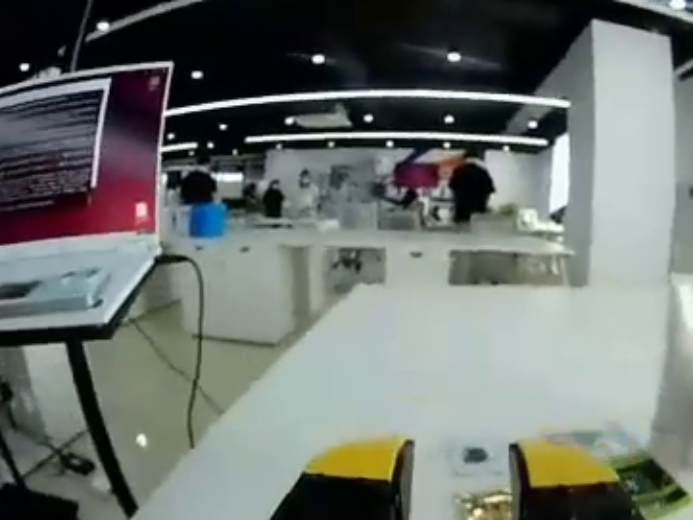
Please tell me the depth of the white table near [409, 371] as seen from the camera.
It's about 57.8 cm away.
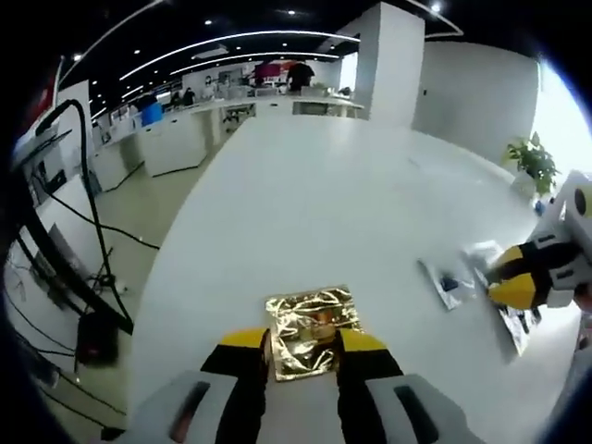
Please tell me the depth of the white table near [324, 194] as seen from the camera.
It's about 24.7 cm away.
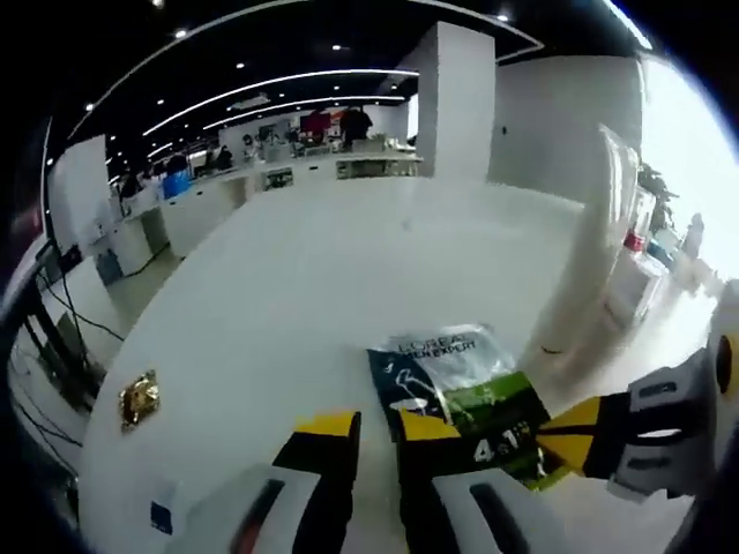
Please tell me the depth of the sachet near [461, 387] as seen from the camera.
It's about 16.1 cm away.
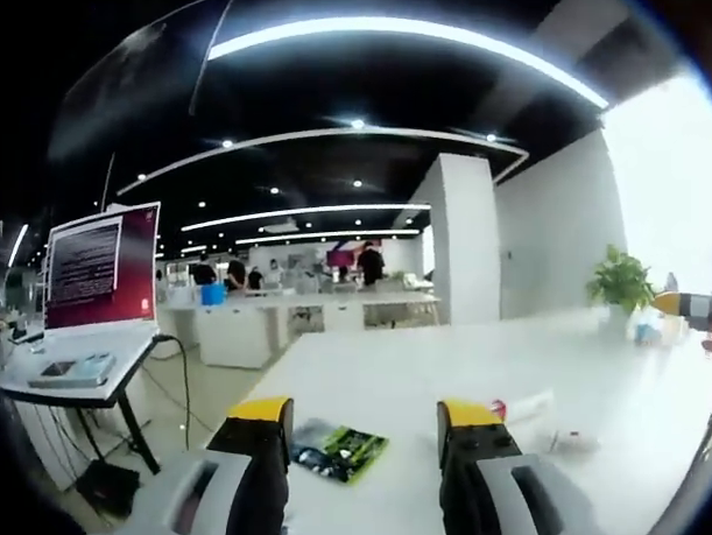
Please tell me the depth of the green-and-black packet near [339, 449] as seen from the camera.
It's about 29.9 cm away.
